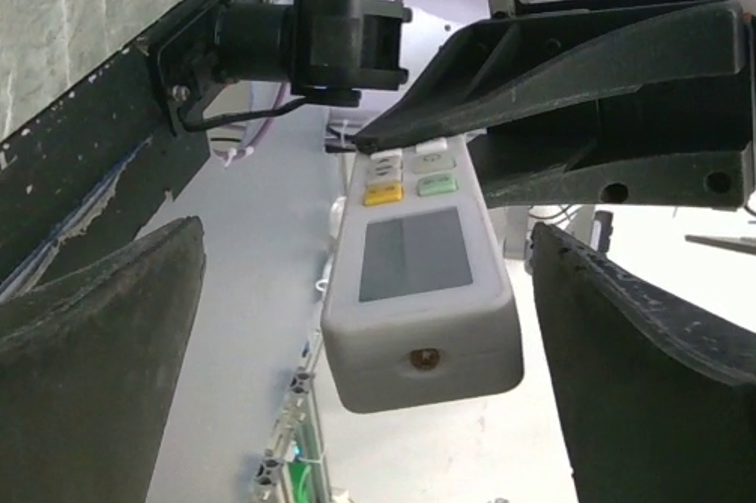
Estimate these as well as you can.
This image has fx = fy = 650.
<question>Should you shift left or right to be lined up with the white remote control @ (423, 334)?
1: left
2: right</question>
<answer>2</answer>
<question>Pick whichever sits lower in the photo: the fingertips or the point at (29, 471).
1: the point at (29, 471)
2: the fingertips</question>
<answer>1</answer>
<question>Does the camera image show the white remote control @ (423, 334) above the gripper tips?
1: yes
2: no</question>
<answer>2</answer>
